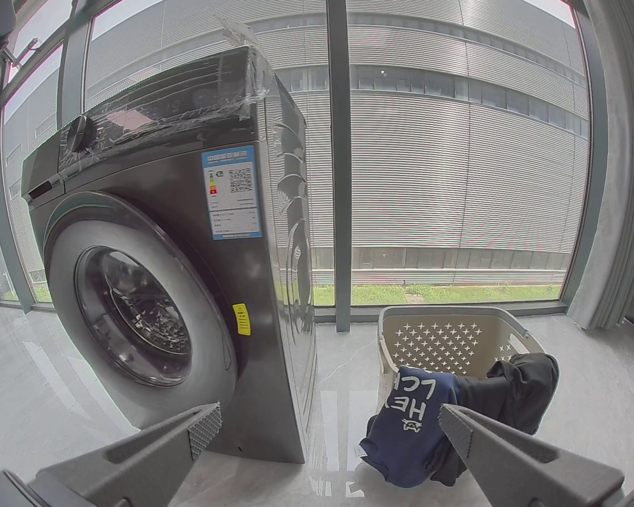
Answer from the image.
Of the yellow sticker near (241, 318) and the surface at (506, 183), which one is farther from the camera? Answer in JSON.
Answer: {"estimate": "surface at (506, 183)"}
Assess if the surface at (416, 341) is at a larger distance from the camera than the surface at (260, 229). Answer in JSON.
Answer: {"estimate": true}
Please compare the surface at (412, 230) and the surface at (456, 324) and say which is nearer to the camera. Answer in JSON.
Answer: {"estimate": "surface at (456, 324)"}
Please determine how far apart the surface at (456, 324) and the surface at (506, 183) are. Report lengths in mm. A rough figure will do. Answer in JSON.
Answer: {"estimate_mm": 871}
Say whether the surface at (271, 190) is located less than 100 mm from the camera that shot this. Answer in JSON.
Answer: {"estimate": false}
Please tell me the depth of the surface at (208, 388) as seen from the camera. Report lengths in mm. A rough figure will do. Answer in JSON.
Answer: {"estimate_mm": 354}
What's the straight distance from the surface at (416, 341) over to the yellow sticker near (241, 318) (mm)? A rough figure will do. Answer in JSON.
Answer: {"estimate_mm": 508}
